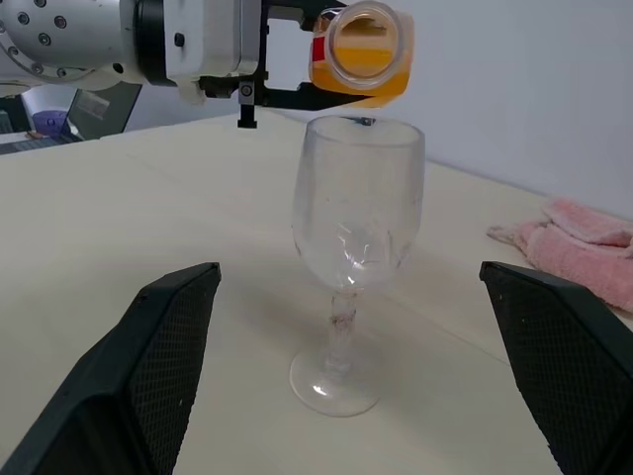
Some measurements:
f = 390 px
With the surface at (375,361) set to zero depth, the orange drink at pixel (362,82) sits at -4 in.
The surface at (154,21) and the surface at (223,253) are 9 in apart.
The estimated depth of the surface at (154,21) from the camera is 8 in.
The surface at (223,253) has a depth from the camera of 15 in.
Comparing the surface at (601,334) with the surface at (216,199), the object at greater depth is the surface at (216,199).
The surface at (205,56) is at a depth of 6 in.
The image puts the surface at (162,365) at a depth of 3 in.
